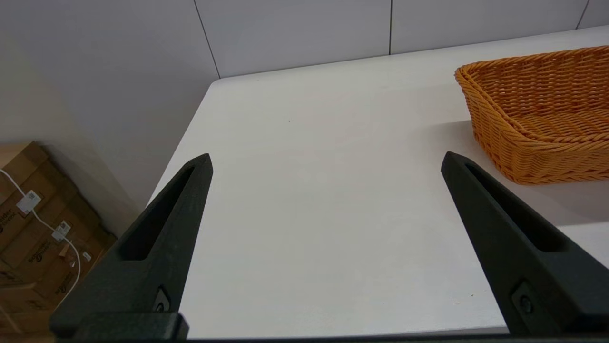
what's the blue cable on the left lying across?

the cable is white, and it runs across brown boxes or wood

What distance separates the tan basket seen at column 538, row 115 from the surface at column 107, row 28?

84.4 centimetres

Out of the surface at column 407, row 186 and the surface at column 13, row 187, which is closer in?

the surface at column 407, row 186

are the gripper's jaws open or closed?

open

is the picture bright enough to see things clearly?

yes, it's fairly bright and clear

How far is the tan basket seen at column 538, row 115 from where the picture was taken?

46.9 centimetres

